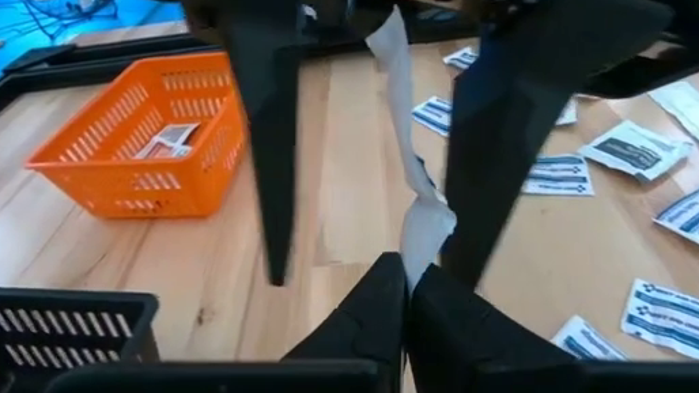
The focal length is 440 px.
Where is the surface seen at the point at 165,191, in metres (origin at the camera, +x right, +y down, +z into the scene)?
(-0.117, -0.003, 0.283)

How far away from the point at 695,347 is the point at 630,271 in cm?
4.5

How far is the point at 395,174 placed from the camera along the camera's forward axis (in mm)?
310

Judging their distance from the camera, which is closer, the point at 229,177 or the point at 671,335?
the point at 671,335

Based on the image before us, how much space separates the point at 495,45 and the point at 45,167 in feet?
0.907

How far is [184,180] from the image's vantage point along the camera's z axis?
0.272 meters

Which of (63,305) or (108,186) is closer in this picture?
(63,305)

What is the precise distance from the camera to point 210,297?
249mm

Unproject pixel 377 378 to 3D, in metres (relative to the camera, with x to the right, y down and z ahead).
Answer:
(0.002, 0.014, 0.035)

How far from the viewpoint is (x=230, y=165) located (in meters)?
0.324

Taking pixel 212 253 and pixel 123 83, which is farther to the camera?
pixel 123 83

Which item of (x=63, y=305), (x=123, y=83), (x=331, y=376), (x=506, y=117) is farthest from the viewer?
(x=123, y=83)

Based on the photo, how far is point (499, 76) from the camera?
114 mm

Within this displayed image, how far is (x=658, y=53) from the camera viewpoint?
110 mm

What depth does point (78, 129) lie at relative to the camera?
0.316 m

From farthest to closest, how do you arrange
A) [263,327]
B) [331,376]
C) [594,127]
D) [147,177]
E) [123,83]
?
[123,83]
[594,127]
[147,177]
[263,327]
[331,376]

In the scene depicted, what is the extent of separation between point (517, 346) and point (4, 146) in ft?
1.693

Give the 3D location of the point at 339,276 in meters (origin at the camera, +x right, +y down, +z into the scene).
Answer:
(-0.006, 0.045, 0.247)

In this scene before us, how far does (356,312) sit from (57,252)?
0.980ft

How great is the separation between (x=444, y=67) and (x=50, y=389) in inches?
17.03

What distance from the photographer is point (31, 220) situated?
1.080 ft

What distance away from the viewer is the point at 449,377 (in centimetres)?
6.8

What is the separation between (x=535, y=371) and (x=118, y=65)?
56.8cm
